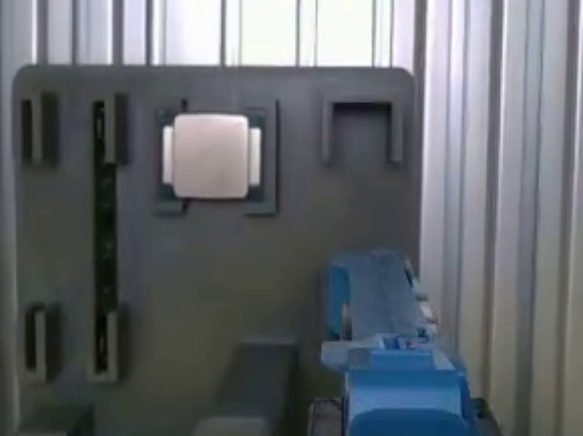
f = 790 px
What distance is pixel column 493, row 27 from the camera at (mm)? 400 millimetres
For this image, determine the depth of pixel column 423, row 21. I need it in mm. 402 millimetres
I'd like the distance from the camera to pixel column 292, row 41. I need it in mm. 405 millimetres
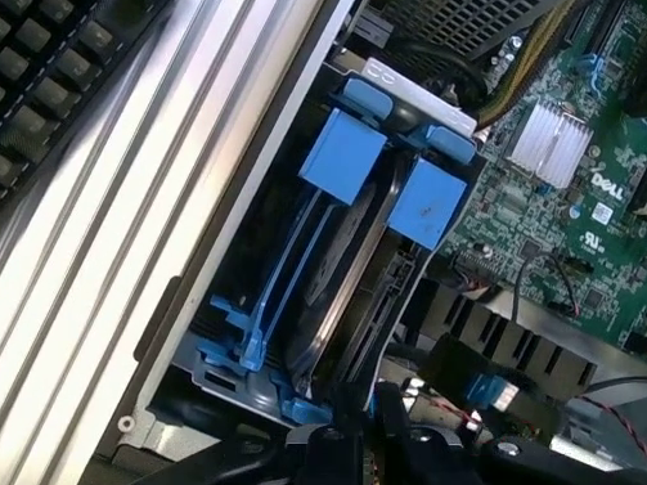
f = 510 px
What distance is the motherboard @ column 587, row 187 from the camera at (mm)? 336 millimetres
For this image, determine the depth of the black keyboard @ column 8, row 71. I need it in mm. 265 millimetres
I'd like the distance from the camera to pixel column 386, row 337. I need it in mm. 187 millimetres
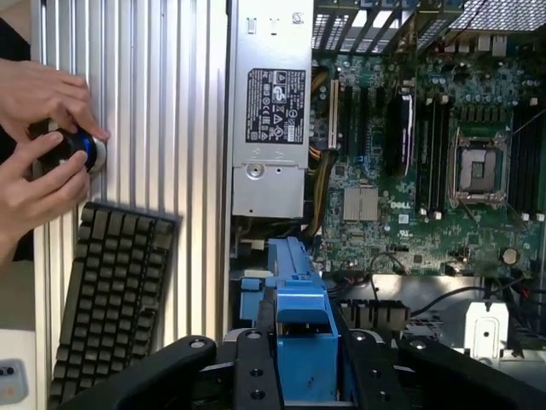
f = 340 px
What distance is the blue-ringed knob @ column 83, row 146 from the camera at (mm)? 426 millimetres
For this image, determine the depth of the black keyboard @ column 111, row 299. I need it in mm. 442 millimetres
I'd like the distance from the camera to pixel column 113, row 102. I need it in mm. 463 millimetres
